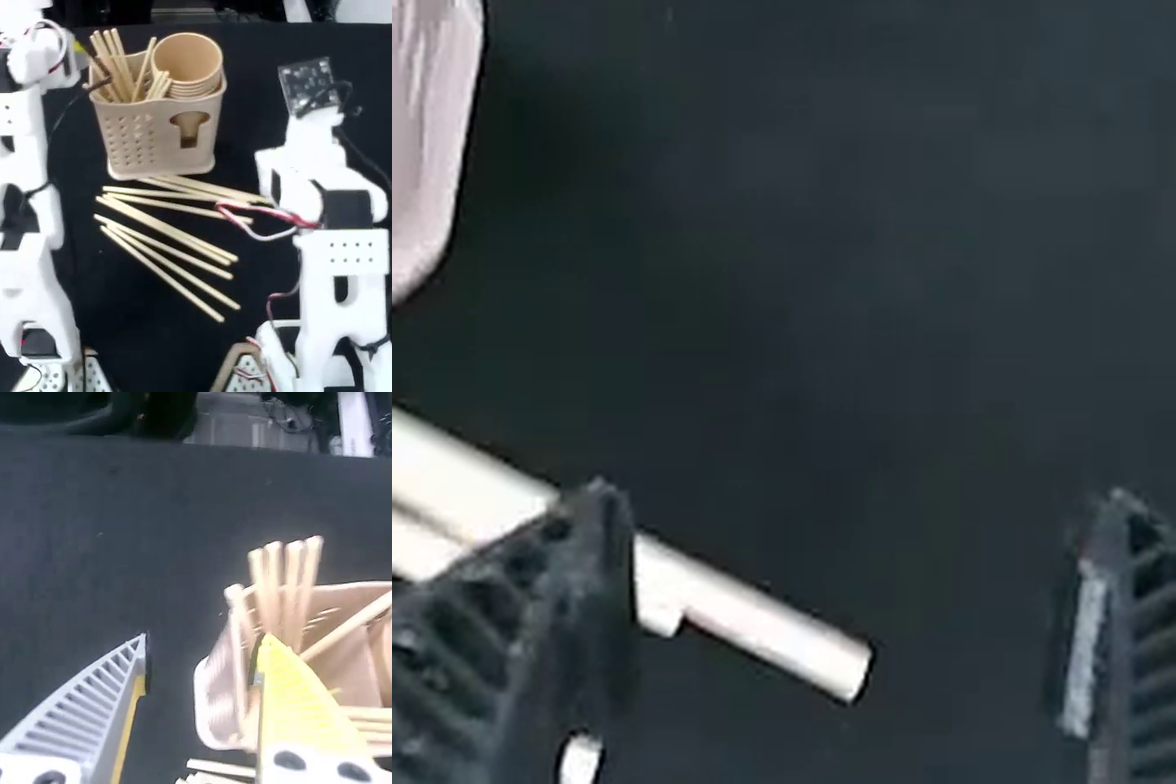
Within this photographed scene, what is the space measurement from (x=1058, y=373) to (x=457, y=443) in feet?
0.353

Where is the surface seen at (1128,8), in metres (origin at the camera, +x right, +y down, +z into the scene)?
(0.065, -0.073, 0.299)

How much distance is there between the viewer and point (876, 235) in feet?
0.946

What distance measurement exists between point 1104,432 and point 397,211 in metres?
0.130

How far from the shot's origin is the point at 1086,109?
0.969ft

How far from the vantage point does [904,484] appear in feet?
0.925

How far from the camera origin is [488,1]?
0.946 feet

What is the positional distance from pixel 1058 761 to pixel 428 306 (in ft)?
0.439

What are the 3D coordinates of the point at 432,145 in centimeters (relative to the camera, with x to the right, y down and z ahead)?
(-6.0, -4.2, 26.9)

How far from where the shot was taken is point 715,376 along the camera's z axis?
28.1cm

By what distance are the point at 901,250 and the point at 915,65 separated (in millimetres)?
36

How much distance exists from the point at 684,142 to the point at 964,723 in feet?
0.372

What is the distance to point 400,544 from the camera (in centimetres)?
27.0

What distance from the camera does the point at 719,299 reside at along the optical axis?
0.284 m

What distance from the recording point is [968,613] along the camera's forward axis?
0.916 ft

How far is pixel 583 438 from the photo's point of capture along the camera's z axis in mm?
278

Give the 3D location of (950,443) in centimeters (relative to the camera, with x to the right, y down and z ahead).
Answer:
(2.9, 0.9, 28.4)
